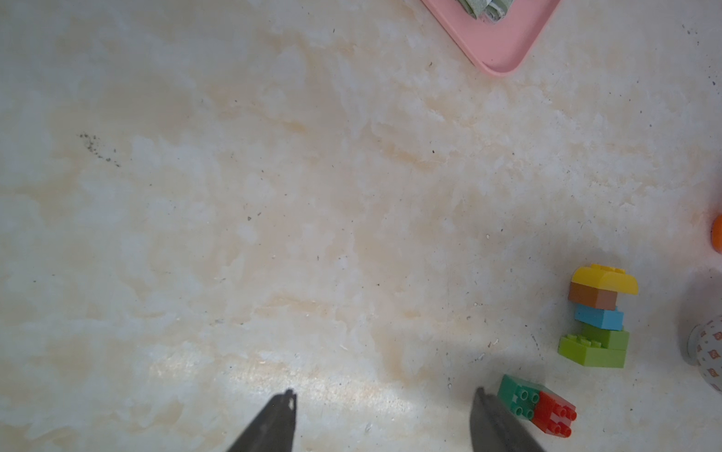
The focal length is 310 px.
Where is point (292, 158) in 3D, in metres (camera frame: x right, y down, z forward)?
(-0.052, -0.048, 0.241)

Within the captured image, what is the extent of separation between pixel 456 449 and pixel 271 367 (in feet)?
0.668

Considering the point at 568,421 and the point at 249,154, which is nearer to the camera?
the point at 249,154

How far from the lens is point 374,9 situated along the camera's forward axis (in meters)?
0.250

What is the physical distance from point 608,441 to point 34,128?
0.616m

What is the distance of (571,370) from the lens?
34.0cm

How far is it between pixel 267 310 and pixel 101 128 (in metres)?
0.157

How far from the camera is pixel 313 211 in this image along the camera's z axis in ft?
0.816

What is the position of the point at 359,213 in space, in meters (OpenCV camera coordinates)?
(0.000, -0.010, 0.259)

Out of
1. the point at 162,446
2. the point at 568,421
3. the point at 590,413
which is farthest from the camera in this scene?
the point at 590,413

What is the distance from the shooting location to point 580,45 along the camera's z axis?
31.1 cm

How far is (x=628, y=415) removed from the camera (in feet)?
1.227

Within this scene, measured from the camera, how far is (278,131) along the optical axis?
237 mm

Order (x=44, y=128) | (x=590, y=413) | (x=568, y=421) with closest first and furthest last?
(x=44, y=128)
(x=568, y=421)
(x=590, y=413)

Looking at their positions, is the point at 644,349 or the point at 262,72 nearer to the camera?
the point at 262,72

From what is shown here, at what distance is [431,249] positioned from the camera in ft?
0.918

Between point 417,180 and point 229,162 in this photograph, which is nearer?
point 229,162

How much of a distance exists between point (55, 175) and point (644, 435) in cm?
66.2

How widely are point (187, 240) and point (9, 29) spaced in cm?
14.7

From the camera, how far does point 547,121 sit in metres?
0.306

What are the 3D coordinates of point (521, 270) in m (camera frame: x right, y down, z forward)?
(0.165, 0.043, 0.310)

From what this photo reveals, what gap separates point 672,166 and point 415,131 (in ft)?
1.152

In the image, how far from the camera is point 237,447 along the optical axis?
0.072 metres
